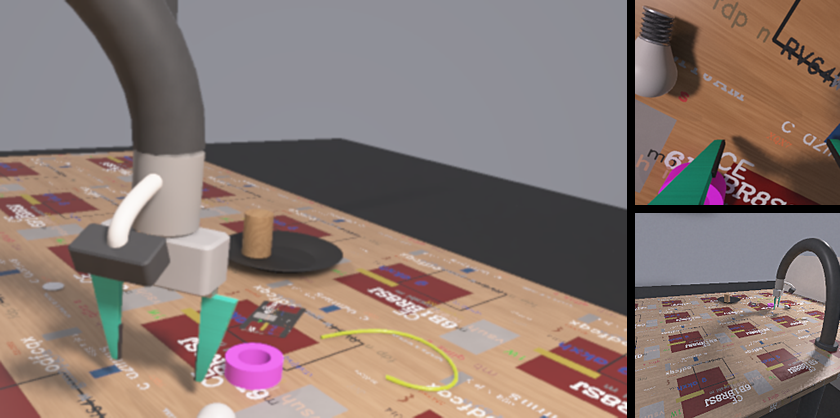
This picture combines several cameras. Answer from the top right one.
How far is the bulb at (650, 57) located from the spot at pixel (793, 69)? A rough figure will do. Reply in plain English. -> Going straight from the bulb at (650, 57) to the spot at pixel (793, 69) covers 9 centimetres.
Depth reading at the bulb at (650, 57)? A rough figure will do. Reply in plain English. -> In camera coordinates, the bulb at (650, 57) has a depth of 12 centimetres.
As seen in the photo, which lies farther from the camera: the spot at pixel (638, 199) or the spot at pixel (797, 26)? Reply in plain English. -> In this photo, of the spot at pixel (638, 199) and the spot at pixel (797, 26), the more distant one is the spot at pixel (638, 199).
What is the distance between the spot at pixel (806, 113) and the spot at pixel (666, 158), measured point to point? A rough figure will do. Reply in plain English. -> The spot at pixel (666, 158) lies at a distance from the spot at pixel (806, 113) of about 12 centimetres.
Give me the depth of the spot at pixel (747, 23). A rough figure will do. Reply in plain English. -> The spot at pixel (747, 23) appears at a camera distance of 13 centimetres.
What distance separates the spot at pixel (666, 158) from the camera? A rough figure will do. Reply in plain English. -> The camera's distance to the spot at pixel (666, 158) comes out to 18 centimetres.
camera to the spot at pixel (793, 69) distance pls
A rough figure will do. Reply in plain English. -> From the lens, the spot at pixel (793, 69) is about 14 centimetres away.
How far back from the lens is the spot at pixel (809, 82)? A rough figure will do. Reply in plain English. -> Seen from the camera, the spot at pixel (809, 82) lies at a depth of 14 centimetres.
